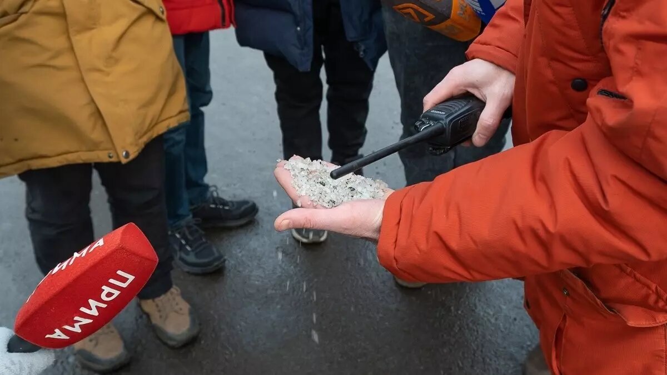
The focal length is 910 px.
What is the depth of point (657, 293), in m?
1.056
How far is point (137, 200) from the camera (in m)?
1.445
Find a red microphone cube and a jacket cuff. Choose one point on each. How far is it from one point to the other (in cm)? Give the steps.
Red microphone cube: pixel (87, 289), depth ≈ 105.7 cm
Jacket cuff: pixel (391, 234), depth ≈ 108.0 cm
Difference in the image plane ≈ 36.2 cm
Depth difference = 108.0 - 105.7 = 2.3 cm
Distance = √(difference in the image plane² + depth difference²) = √(36.2² + 2.3²) = 36.3 cm
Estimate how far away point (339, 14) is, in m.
1.601
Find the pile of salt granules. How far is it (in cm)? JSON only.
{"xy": [329, 186], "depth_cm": 128.9}
